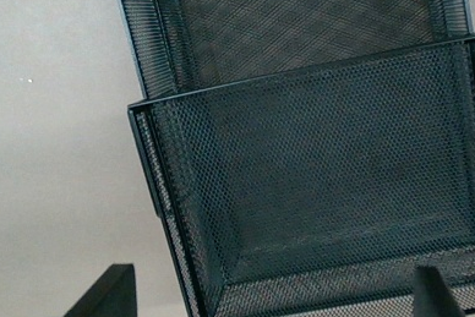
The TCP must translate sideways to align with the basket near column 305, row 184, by 0.9 cm right.
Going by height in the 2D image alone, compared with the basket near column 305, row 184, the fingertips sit lower.
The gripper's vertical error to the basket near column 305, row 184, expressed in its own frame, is 5.7 cm down.
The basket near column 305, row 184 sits 48.5 cm from the camera.
